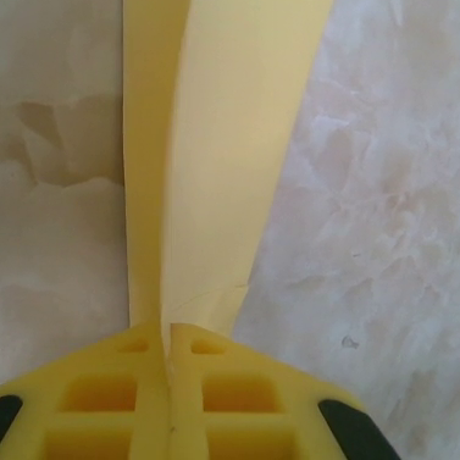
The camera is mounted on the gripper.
(1) Is the arm lined up on the paper at 215,82, give or take 15 mm?
a. No b. Yes
Solution: a.
(2) how far forward along the tool axis is the paper at 215,82 relative to the finger tips
a. 79 mm b. 48 mm
Solution: a.
